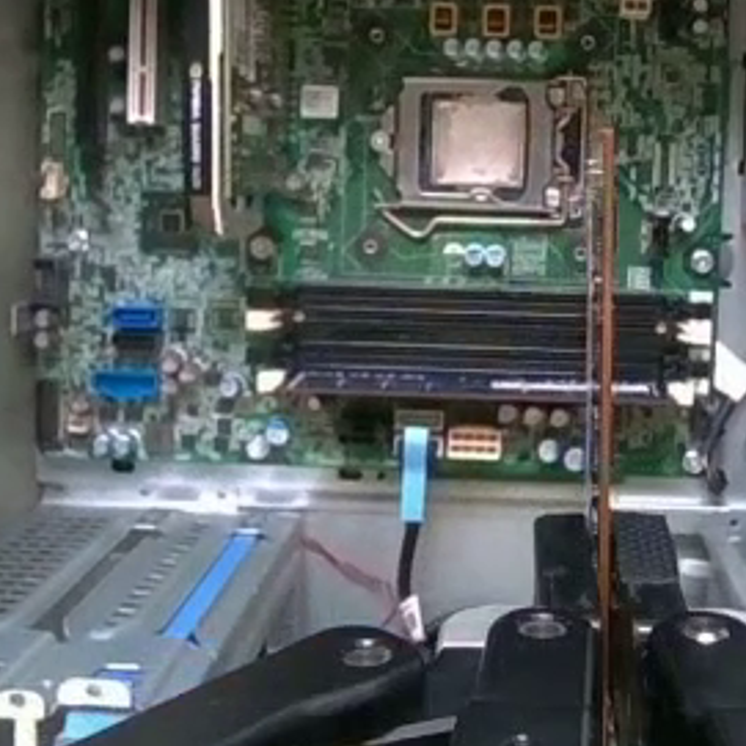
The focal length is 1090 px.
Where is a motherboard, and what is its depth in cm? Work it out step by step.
Pixel: (339, 45)
Edges: (42, 97), (721, 133)
Size in pixels = sqrt((721 - 42)^2 + (133 - 97)^2) = 680 px
Real size: about 24.3 cm
Distance from the camera = focal length * real size / size in pixels = 1090 * 24.3 / 680 = 39.0 cm
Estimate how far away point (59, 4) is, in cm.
38.5
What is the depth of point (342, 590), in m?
0.411
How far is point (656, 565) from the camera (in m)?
0.149
